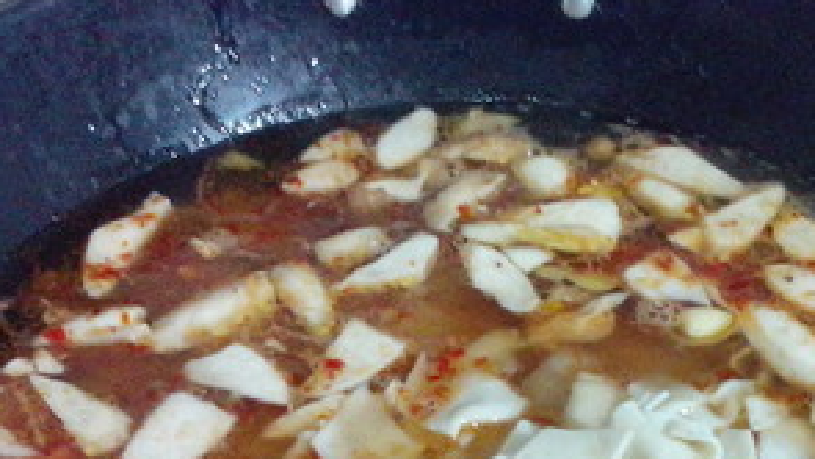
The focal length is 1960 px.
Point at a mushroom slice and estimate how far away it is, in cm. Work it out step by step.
Pixel: (683, 170)
Edges: (622, 153), (744, 189)
Span in pixels = sqrt((744 - 622)^2 + (189 - 153)^2) = 127 px
Actual span ≈ 3.7 cm
Distance from the camera = focal length * actual span / span in pixels = 1960 * 3.7 / 127 = 57.1 cm
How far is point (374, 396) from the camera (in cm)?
48.8
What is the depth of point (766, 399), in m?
0.497
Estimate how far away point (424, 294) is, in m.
0.524
